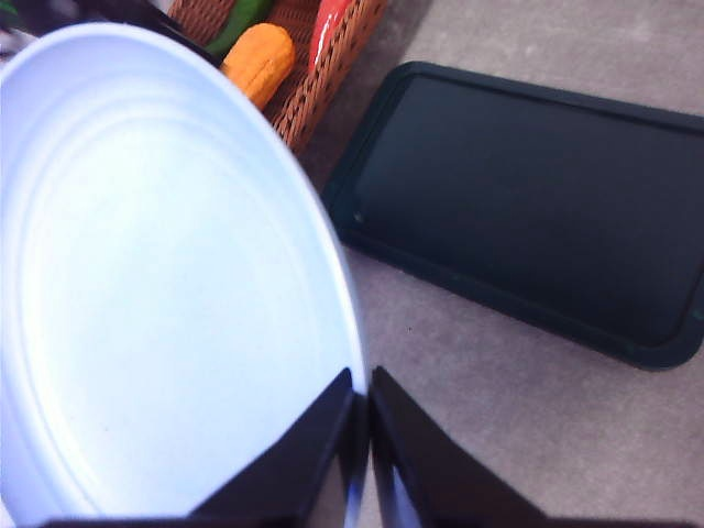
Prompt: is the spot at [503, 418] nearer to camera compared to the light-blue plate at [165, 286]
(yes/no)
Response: No

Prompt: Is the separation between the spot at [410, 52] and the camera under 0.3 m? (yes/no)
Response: No

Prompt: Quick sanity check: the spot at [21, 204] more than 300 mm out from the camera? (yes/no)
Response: No

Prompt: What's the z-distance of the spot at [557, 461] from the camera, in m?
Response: 0.282

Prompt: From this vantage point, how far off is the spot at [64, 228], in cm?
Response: 17.7

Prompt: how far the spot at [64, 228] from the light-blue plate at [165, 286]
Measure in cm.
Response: 4.9

